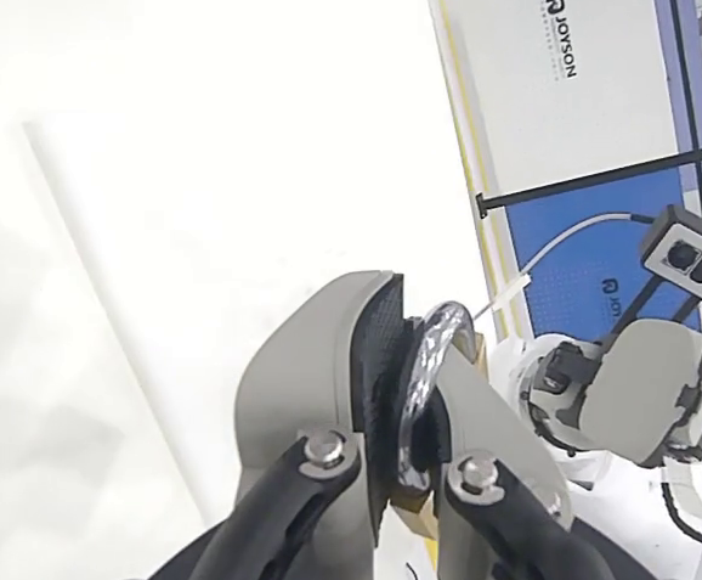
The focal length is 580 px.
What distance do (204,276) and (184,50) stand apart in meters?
0.118

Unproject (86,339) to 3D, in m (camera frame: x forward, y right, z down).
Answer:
(0.240, -0.105, 0.020)

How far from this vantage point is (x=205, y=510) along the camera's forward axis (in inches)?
11.06

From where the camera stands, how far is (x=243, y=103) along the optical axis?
0.354 metres

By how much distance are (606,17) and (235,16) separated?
116.60 inches

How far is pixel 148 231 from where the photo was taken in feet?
0.905

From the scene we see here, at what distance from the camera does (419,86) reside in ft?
2.140

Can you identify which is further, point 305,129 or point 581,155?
point 581,155

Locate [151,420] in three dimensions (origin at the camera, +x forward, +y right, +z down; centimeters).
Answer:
(26.2, -8.8, 5.8)

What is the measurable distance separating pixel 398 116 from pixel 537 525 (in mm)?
537

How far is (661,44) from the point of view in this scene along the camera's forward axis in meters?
2.681

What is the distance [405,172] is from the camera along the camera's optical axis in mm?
577

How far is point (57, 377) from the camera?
0.746 feet

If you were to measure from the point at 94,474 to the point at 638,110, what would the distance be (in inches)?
124.71

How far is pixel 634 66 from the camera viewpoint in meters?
2.766

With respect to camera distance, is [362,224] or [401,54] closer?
[362,224]

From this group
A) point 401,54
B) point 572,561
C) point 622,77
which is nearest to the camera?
point 572,561

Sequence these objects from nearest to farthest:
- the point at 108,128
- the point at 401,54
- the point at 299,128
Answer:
the point at 108,128 < the point at 299,128 < the point at 401,54

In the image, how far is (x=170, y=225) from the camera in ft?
0.945

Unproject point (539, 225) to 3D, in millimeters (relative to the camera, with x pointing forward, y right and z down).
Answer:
(3237, 1072, -368)

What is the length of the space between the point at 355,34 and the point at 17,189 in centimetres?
35.9

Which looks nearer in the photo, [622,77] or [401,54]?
[401,54]

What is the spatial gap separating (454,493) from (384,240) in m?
0.426
